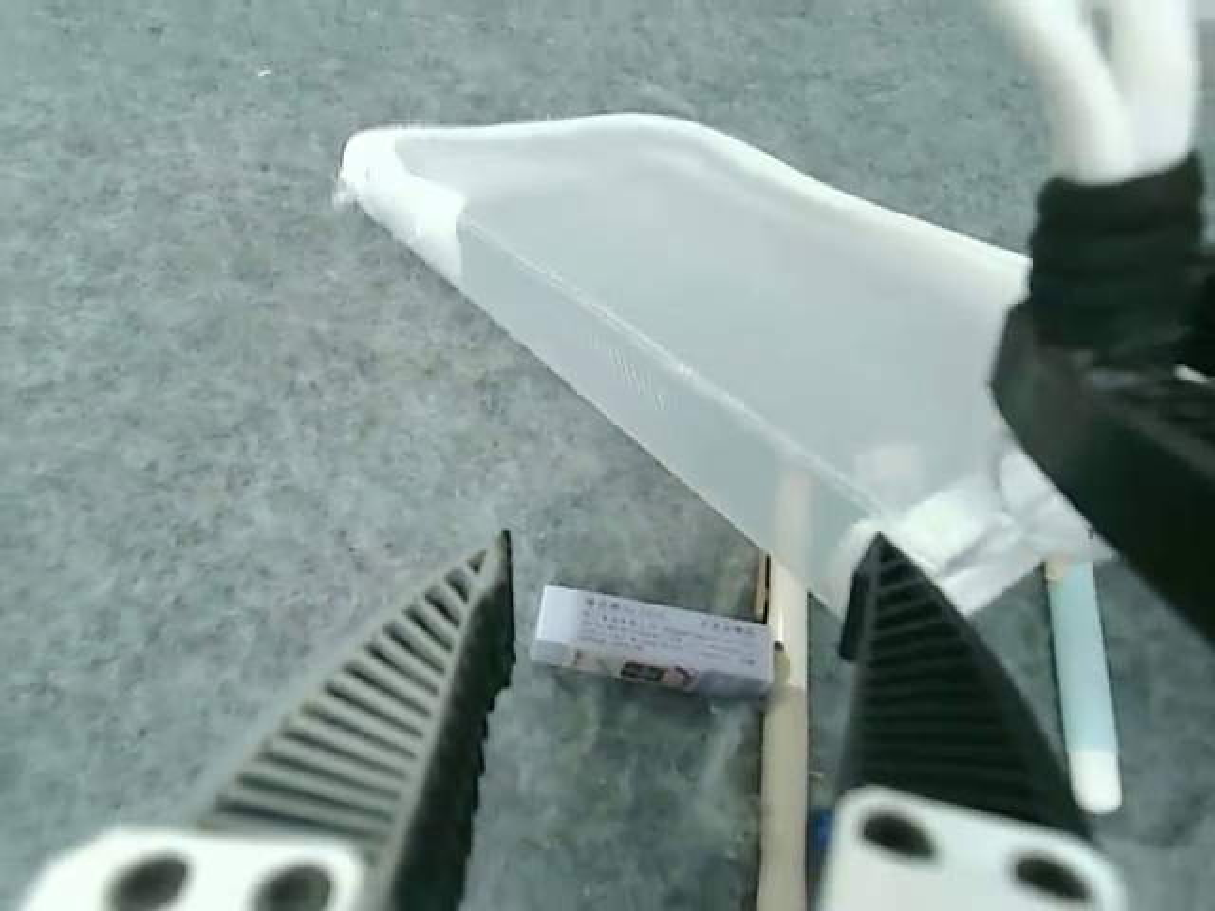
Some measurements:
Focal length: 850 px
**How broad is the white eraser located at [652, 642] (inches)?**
0.8 in

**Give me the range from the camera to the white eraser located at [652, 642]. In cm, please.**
20.4 cm

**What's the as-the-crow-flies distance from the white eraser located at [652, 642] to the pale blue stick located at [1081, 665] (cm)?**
11.3 cm

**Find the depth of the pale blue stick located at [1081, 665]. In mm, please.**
221 mm

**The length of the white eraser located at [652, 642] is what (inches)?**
2.3 in

